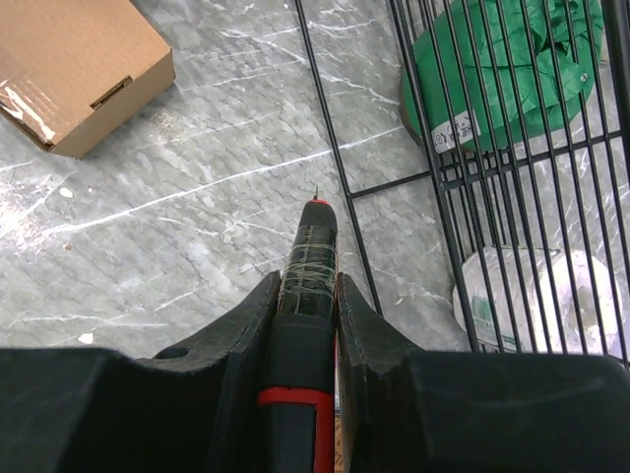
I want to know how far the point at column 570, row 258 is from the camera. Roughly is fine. Roughly 0.27 m
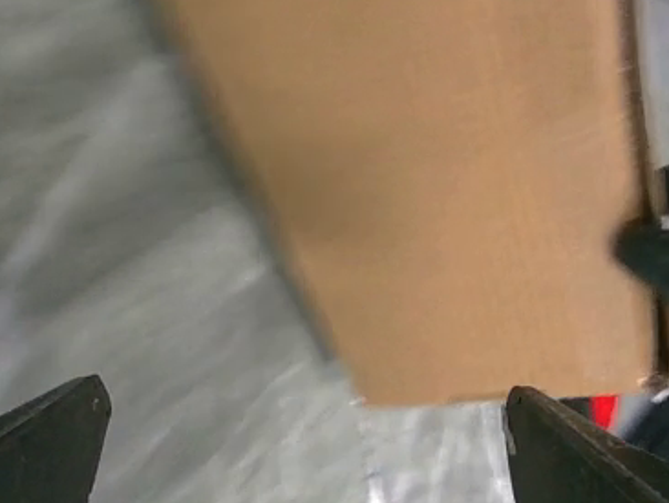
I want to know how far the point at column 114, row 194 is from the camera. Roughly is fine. Roughly 0.19 m
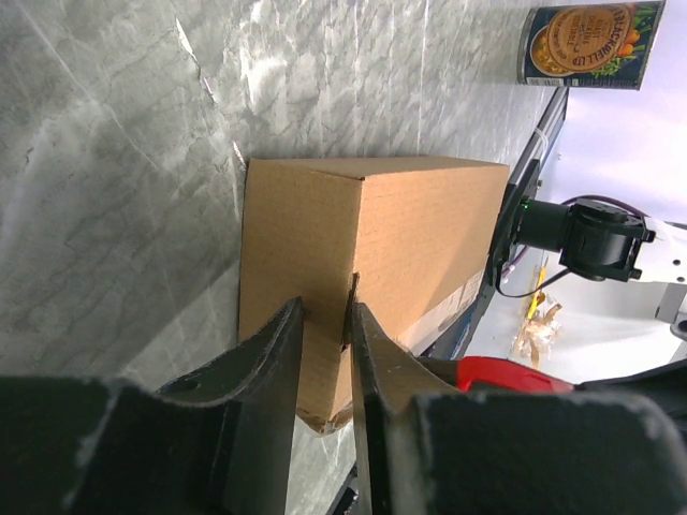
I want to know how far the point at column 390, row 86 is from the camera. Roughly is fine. Roughly 0.23 m
